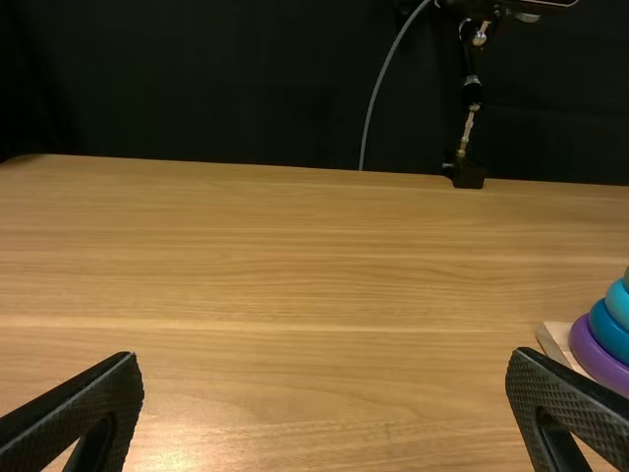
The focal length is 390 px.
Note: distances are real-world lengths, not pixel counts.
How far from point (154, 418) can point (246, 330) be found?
0.292ft

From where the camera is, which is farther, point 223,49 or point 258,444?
point 223,49

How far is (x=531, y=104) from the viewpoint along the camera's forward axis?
689mm

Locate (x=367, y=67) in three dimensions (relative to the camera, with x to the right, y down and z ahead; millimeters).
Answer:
(83, -281, 646)

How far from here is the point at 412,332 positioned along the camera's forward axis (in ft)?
1.026

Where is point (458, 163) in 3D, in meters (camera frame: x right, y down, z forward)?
(0.218, -0.109, 0.596)

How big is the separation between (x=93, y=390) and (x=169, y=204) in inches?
17.06

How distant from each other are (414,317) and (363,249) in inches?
4.26

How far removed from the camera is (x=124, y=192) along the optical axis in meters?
0.488

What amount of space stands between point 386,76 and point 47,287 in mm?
572

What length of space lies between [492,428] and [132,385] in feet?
0.794

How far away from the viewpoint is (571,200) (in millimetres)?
581

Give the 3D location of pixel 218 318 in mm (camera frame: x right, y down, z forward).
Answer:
(-80, 68, 310)

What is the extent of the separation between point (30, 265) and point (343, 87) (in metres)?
0.523

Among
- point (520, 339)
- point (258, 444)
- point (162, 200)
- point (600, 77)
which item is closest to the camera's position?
point (258, 444)

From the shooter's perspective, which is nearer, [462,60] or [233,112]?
[462,60]

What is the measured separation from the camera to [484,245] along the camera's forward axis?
0.445 meters

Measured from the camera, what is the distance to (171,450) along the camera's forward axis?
21.6 cm

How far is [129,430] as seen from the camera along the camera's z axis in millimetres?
76

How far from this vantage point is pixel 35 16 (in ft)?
1.944

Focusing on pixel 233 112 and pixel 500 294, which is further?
pixel 233 112

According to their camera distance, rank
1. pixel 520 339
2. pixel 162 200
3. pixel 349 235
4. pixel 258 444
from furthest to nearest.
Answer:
pixel 162 200 → pixel 349 235 → pixel 520 339 → pixel 258 444

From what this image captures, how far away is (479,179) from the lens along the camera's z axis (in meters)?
0.583
